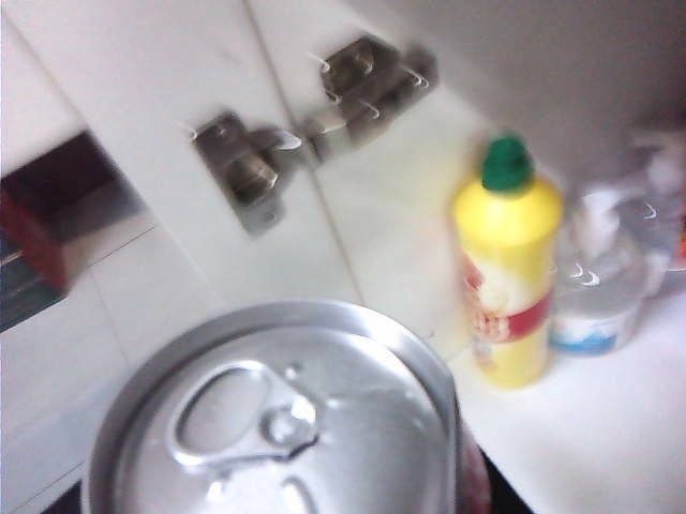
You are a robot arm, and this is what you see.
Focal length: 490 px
Prompt: depth from camera for point (429, 223)
Measure in cm.
Response: roughly 32.5 centimeters

Prompt: Measure the straight-line distance from point (493, 323) to point (640, 371). Measure in cm.
Response: roughly 15.5 centimeters

Prompt: distance from camera to point (86, 30)? Measure in cm.
Response: roughly 15.4 centimeters

Prompt: Pick the nearer of point (131, 422) and point (493, 323).
Response: point (131, 422)

Prompt: Estimate the distance between the camera and point (185, 362). Measure in cm.
Response: roughly 10.1 centimeters

Prompt: How far does point (640, 371) lie from the point of view of this shot? Measure in cm.
Response: roughly 41.2 centimeters

Prompt: Give the depth of point (424, 460) relative to the camera. Measure in cm.
Response: roughly 8.8 centimeters

Prompt: Kindly provide the distance between point (86, 30) and point (131, 422). Measure in cm.
Response: roughly 12.7 centimeters

